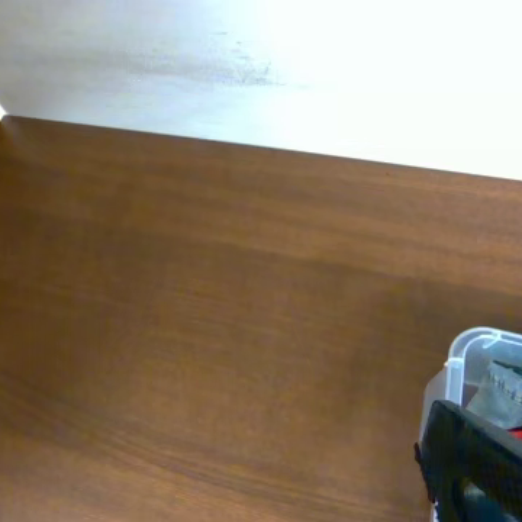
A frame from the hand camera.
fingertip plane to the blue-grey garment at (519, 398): 22.7 cm
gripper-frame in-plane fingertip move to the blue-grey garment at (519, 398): 26.3 cm to the right, 19.8 cm down
